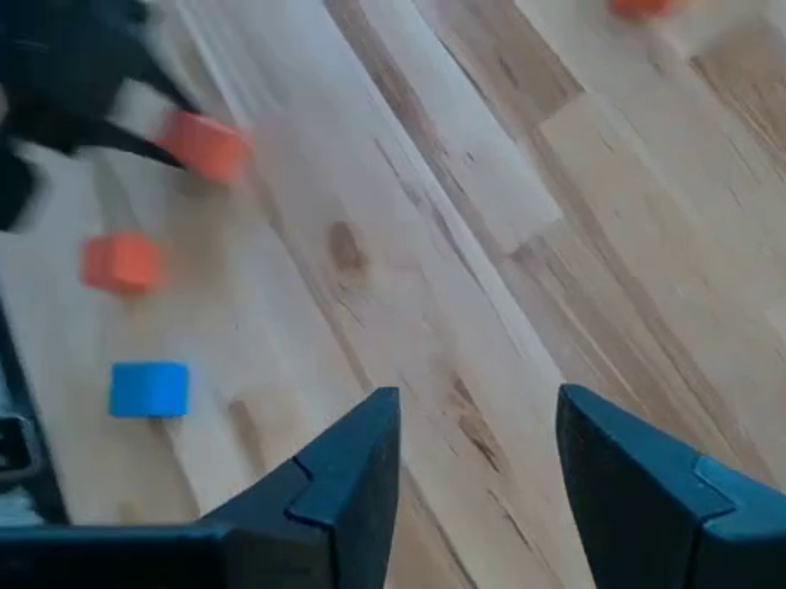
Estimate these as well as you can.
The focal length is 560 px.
(1) Lateral offset direction of the red-orange bar block located at (120, 270) relative to the TCP: left or right?
Solution: left
(2) From the tips of the fingers, how far forward along the approach axis is the red-orange bar block located at (120, 270)? Write numbers in words.
Solution: twenty-three centimetres
